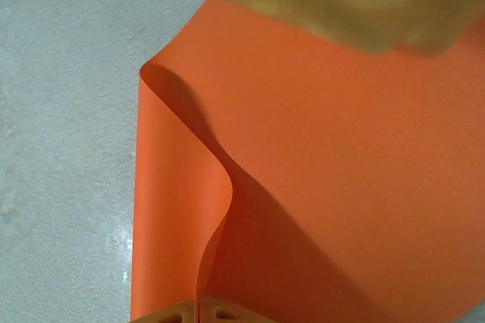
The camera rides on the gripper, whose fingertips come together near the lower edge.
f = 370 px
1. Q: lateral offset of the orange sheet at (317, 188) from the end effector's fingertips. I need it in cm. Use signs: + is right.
2.6
